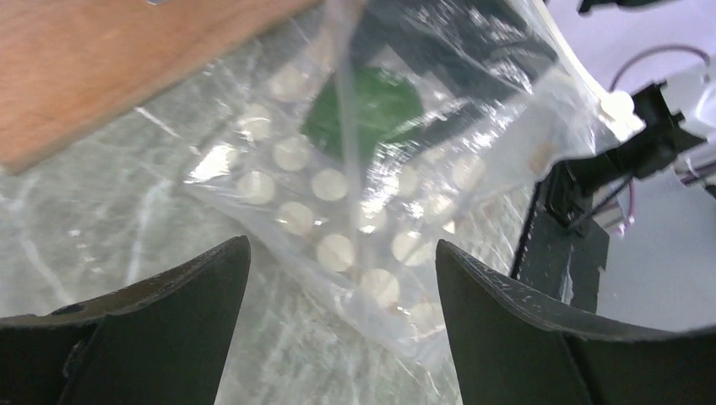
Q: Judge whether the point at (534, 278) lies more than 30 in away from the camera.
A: no
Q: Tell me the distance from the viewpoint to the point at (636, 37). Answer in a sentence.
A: The camera is separated from the point at (636, 37) by 24.3 in.
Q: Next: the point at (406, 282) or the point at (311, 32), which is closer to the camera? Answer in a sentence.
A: When the point at (406, 282) and the point at (311, 32) are compared by distance to the camera, the closer is the point at (406, 282).
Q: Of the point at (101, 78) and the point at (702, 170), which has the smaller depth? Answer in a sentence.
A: Looking at the point at (101, 78) and the point at (702, 170), the camera sits closer to the point at (101, 78).
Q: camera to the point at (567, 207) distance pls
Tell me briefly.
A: The point at (567, 207) is at a depth of 18.6 in.
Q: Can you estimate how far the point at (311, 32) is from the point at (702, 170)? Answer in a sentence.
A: The point at (702, 170) and the point at (311, 32) sit about 29.4 in from each other.
